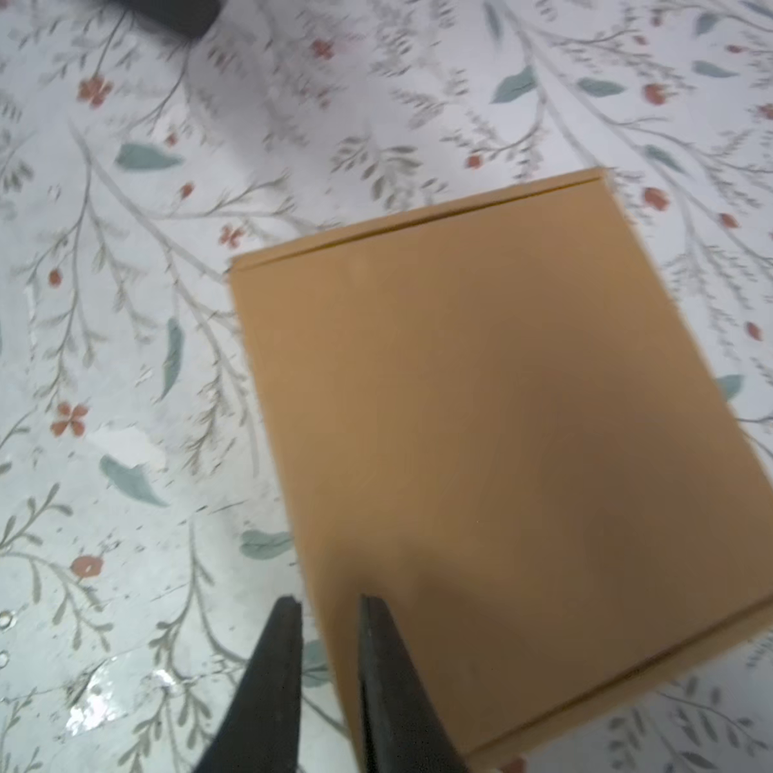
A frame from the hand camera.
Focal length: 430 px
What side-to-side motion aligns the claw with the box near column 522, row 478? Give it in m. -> Right 0.060 metres.
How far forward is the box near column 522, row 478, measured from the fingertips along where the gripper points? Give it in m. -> 0.048 metres.
